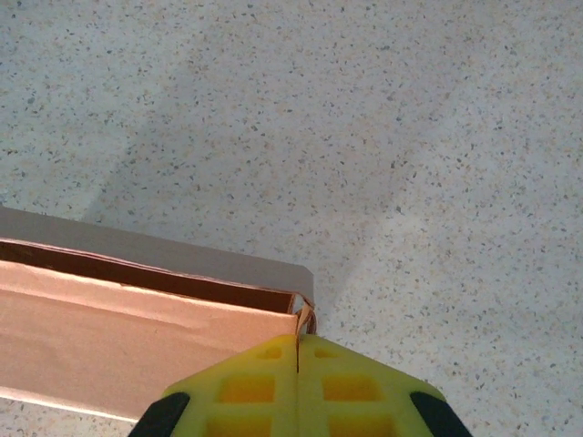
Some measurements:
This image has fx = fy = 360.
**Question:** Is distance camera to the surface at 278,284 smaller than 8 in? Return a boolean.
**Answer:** true

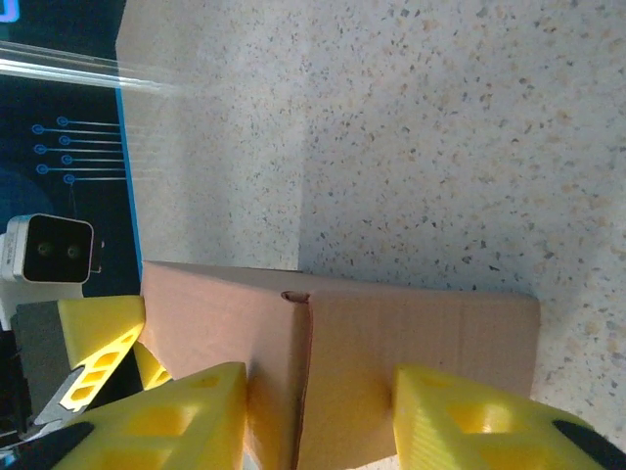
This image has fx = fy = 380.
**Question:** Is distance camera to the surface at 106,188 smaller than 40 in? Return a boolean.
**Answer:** true

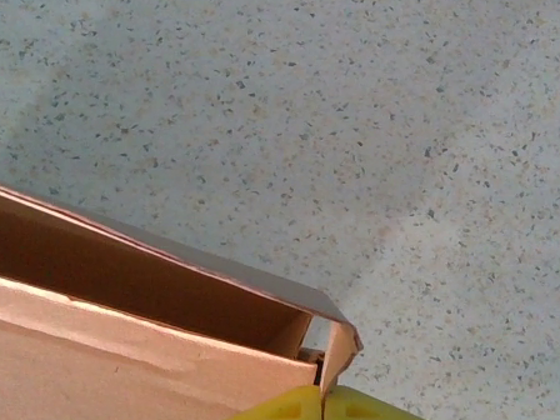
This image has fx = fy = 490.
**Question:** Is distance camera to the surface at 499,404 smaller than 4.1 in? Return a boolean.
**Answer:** false

